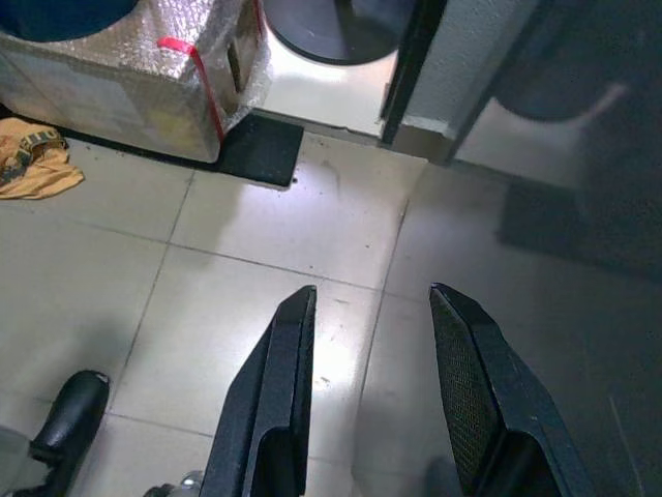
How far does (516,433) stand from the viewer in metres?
0.066

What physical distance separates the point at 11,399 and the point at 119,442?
17.8cm

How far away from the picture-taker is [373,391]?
23.84 inches

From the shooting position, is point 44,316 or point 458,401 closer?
point 458,401

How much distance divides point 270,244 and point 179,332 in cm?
21.3

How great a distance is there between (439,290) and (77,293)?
2.451ft

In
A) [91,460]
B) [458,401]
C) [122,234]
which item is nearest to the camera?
[458,401]

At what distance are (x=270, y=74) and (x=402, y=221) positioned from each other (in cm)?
38.9

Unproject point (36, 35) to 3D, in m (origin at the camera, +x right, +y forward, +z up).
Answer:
(-0.375, 0.530, 0.265)

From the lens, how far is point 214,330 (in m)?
0.699

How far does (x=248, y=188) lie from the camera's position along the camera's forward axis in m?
0.786

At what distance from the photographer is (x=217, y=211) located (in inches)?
30.14

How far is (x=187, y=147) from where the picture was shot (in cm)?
69.7

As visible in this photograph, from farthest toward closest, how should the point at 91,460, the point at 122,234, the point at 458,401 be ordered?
the point at 122,234, the point at 91,460, the point at 458,401

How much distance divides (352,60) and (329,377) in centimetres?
61.2

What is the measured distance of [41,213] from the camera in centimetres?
73.2

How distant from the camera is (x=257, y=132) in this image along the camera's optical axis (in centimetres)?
80.7

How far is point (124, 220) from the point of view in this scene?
743 millimetres

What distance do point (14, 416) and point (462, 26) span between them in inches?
33.94

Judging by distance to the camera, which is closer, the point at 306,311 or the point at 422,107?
the point at 306,311

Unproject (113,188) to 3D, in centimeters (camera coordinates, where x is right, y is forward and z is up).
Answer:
(-39.8, 75.8, 10.1)

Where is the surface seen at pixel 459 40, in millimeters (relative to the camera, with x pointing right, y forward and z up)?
(180, 588, 287)
